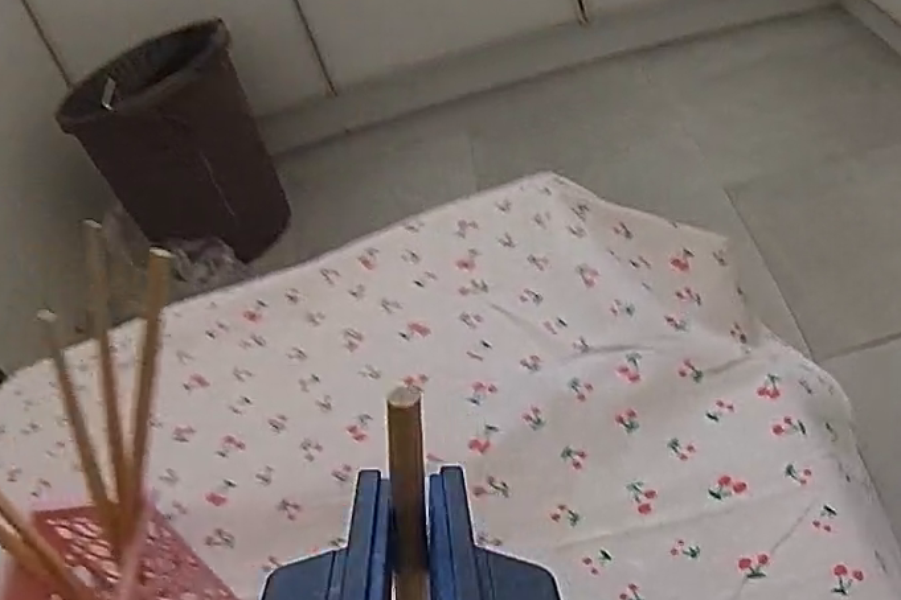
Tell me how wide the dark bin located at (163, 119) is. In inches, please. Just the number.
8.5

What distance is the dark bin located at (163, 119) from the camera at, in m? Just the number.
0.958

